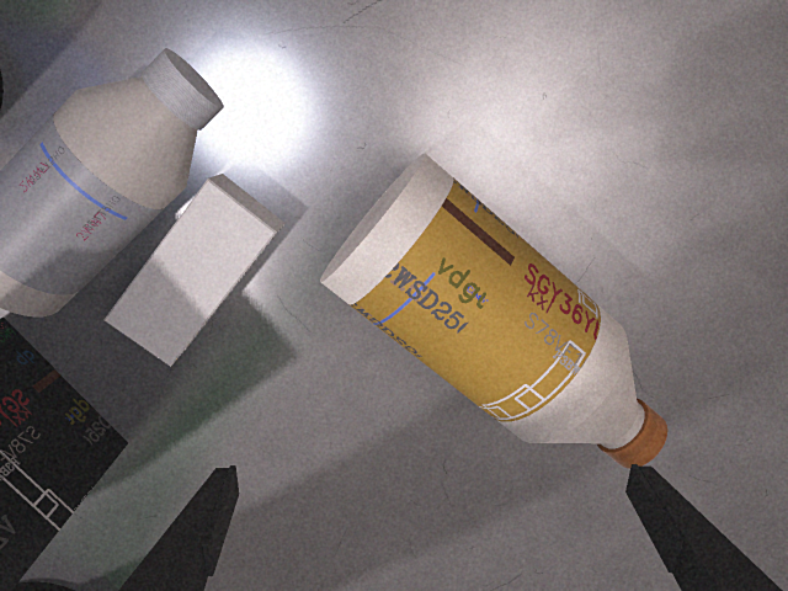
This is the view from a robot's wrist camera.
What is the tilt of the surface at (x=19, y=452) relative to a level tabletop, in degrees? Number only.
90
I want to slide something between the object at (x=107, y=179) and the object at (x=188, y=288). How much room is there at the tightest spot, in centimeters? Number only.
0.5
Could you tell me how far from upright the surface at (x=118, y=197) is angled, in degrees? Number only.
54
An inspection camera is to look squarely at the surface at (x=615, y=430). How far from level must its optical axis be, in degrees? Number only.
57
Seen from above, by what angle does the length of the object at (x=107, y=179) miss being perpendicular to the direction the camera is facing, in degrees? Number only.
41
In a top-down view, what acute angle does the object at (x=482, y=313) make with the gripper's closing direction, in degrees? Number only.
40
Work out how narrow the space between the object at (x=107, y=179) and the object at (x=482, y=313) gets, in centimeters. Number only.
6.8
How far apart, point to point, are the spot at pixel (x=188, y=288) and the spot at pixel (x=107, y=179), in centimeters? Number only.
6.0
